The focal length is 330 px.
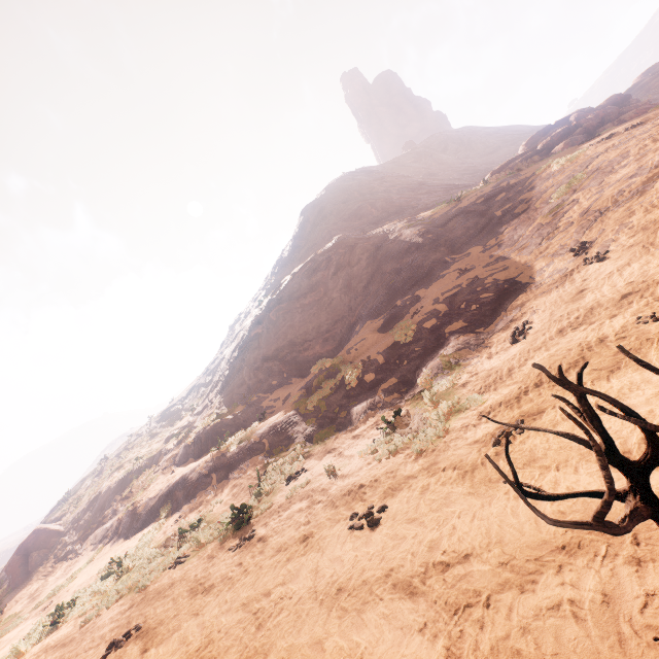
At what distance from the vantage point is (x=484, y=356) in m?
9.34

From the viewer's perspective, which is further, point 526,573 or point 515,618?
point 526,573

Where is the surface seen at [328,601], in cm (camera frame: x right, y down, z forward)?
(-1, 362, 438)

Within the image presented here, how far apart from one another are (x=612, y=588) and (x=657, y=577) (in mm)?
329

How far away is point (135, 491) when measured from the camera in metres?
21.9

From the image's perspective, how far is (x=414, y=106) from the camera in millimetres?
78438

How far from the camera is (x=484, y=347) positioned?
9.72 meters

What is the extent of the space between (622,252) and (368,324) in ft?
35.9

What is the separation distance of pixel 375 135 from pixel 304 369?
7829cm

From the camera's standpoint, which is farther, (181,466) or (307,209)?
(307,209)

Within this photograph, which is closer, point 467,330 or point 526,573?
point 526,573

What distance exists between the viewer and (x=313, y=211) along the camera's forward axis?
131ft

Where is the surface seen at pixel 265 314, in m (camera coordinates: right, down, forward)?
(-4.89, -1.13, 25.05)

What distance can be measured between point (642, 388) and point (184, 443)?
2213cm

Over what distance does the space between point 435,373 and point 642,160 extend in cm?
924

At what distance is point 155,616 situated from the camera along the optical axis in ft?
23.3

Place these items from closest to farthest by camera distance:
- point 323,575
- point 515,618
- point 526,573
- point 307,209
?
point 515,618, point 526,573, point 323,575, point 307,209

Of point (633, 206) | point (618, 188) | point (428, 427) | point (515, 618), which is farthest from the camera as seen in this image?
point (618, 188)

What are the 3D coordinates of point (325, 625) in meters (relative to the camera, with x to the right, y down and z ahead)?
(-0.04, 3.64, 4.05)

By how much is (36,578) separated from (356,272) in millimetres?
29163

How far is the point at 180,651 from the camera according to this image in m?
5.32

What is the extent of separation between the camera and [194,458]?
18.8m

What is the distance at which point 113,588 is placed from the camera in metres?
10.7
